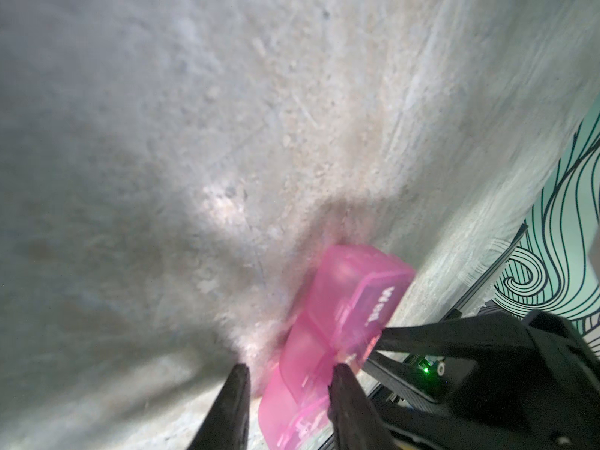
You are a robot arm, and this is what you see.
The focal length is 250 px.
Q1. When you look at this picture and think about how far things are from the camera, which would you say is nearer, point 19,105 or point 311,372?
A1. point 19,105

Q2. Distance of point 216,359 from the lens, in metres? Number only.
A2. 0.089

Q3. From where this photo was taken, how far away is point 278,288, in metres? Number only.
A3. 0.092

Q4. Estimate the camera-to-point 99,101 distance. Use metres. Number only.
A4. 0.040

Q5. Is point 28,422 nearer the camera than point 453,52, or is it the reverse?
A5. point 28,422

